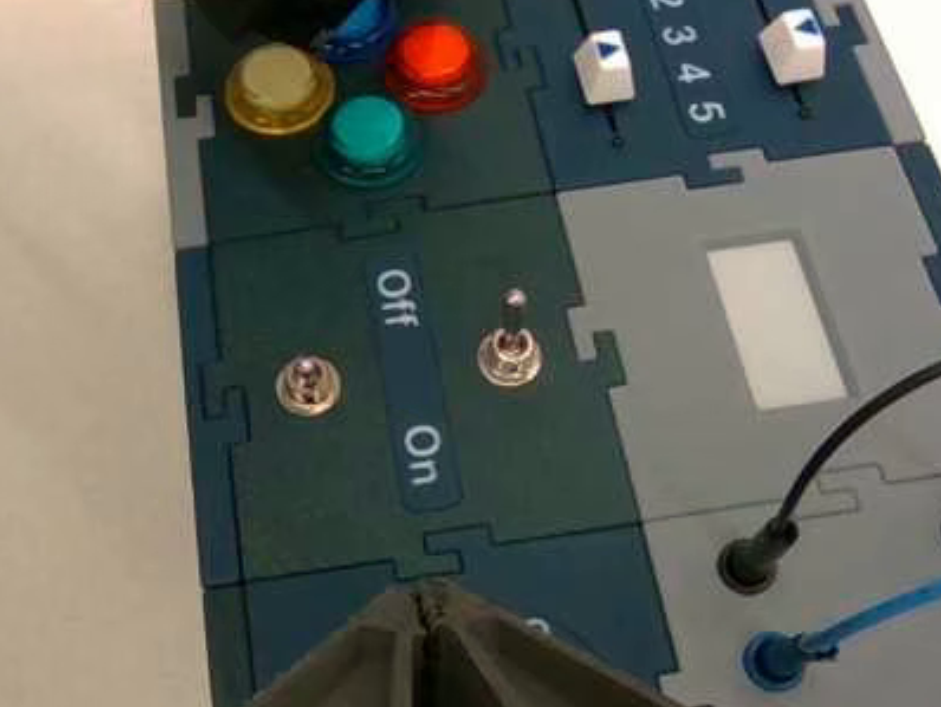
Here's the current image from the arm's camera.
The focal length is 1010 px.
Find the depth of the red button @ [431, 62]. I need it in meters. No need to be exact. 0.30 m from the camera.
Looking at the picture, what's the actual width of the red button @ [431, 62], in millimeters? I'd estimate 29 mm.
